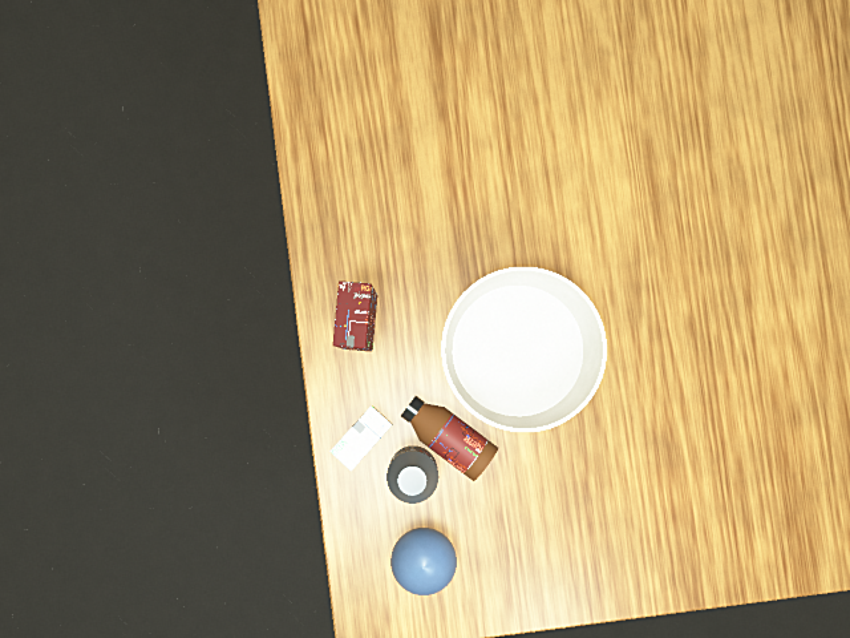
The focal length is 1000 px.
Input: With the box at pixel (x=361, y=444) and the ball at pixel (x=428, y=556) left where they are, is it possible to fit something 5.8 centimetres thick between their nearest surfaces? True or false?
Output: true
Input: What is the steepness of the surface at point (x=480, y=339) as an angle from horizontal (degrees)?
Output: 0 deg
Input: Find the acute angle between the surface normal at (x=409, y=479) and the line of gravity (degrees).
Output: 0 deg
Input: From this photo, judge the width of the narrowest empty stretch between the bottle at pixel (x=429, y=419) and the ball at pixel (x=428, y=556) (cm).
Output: 6.7 centimetres
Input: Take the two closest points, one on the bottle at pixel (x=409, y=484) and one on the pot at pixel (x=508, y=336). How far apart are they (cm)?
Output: 6.6 centimetres
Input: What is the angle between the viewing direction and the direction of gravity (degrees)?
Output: 3 deg
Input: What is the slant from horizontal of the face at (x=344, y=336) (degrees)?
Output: 0 deg
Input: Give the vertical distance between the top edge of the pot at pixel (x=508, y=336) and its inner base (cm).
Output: 7.1 centimetres
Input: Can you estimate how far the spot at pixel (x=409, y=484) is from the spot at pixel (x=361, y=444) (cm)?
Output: 12.1 centimetres
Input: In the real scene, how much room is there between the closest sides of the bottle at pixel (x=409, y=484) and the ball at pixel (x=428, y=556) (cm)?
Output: 3.3 centimetres
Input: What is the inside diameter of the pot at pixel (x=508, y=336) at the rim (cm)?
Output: 17.3 centimetres
